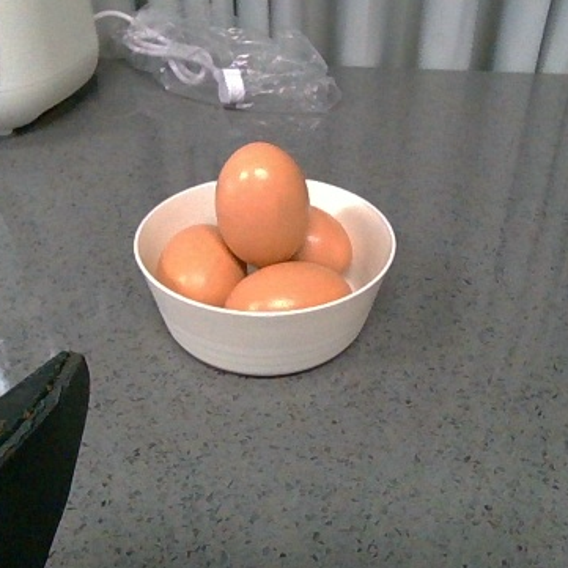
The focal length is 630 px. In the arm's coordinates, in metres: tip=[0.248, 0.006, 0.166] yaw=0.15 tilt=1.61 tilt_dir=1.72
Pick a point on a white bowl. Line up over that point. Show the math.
White bowl: at (268, 340)
Going straight down, the gripper lands: below the image
Offset right in the image ≈ -0.016 m
Offset up in the image ≈ 0.124 m
Image right, in the arm's axes = (cos(yaw), sin(yaw)) = (cos(0.15), sin(0.15)) = (0.989, 0.149)
Image up, in the arm's axes = (-sin(yaw), cos(yaw)) = (-0.149, 0.989)
Move = offset right × image right + offset up × image up = -0.016 × (0.989, 0.149) + 0.124 × (-0.149, 0.989) = (-0.034, 0.120) m
Target = tip + move = (0.248, 0.006) + (-0.034, 0.120) = (0.214, 0.126) m
Distance to move = √((-0.034)² + 0.120²) = 0.125 m
Lined up to begin with (within 0.02 m)? 0.125 ≥ 0.02, so no
